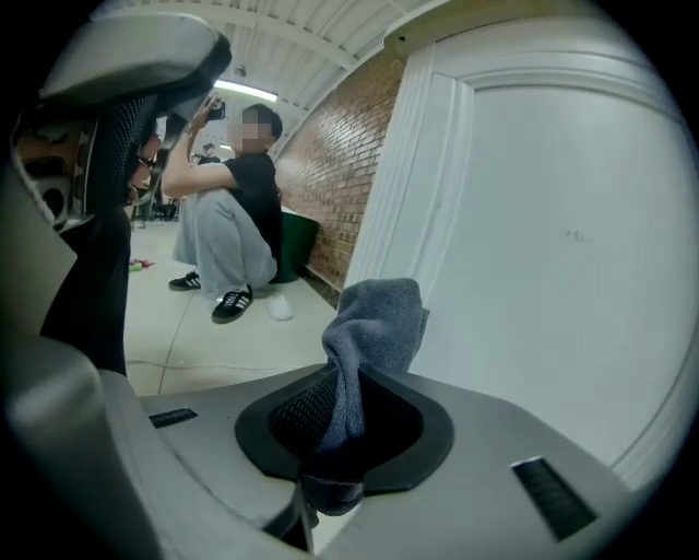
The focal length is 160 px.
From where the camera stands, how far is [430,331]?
0.11m

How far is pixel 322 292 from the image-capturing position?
1.21 meters

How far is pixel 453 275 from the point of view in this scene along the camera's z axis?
104 millimetres

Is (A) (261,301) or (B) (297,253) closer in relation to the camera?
(A) (261,301)

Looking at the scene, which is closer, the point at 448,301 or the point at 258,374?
the point at 448,301

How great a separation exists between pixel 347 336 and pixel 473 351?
0.279 ft

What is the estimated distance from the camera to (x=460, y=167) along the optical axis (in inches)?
3.86

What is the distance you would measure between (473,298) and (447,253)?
3.7cm

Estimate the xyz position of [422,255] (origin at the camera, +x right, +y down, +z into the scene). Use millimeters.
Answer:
(59, -18, 124)

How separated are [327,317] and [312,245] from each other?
723 mm

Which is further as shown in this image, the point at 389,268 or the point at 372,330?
the point at 389,268

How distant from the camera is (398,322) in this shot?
115 mm

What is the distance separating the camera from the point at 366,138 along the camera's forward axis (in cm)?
93.7

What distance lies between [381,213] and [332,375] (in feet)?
0.49

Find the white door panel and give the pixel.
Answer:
[546,253]

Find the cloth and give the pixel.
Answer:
(376, 323)

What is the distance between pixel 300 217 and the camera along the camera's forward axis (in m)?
1.07

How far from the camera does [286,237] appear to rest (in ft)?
3.56

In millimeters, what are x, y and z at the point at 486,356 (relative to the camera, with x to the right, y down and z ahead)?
(88, 49, 81)
